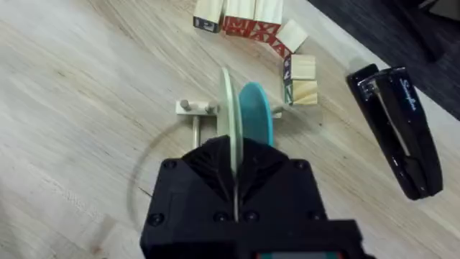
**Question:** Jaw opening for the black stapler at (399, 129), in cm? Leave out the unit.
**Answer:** 6.4

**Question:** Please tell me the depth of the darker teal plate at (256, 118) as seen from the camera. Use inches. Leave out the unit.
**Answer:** 9.4

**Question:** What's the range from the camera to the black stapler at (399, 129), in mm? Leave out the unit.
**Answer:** 313

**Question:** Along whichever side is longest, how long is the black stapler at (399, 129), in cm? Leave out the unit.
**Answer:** 17.5

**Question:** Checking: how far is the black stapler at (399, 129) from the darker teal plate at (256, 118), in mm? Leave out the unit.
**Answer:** 192

